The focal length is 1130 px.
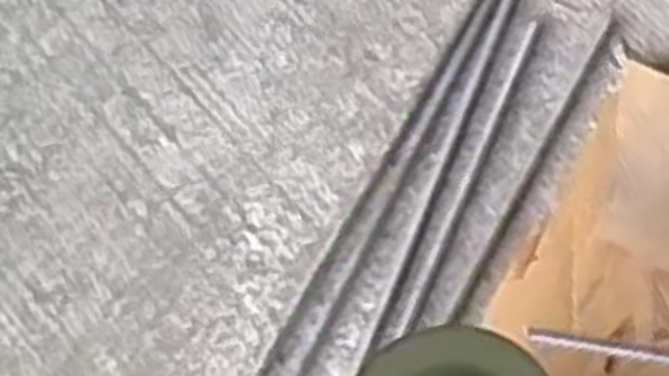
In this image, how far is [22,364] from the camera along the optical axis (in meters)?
0.550

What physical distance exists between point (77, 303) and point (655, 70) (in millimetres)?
303

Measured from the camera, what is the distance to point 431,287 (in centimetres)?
52.8

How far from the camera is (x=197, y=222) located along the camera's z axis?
56.3 centimetres

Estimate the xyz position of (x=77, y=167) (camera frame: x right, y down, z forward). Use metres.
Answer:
(-0.128, -0.010, 0.583)

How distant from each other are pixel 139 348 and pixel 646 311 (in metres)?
0.237

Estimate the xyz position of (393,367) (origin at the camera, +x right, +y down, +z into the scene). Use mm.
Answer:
(23, 68, 427)

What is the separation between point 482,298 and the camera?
0.523 metres

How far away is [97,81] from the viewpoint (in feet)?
1.963

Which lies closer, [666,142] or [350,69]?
[666,142]

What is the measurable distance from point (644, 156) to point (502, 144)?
70mm

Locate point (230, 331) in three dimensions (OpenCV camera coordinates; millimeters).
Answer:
(-49, 68, 540)

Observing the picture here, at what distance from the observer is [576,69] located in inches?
21.98

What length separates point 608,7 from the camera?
0.567m

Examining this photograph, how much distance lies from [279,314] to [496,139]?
0.443 ft

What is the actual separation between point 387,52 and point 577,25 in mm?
98

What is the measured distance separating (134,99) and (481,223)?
190 mm

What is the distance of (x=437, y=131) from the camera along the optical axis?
0.555 m

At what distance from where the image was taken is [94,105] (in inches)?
23.37
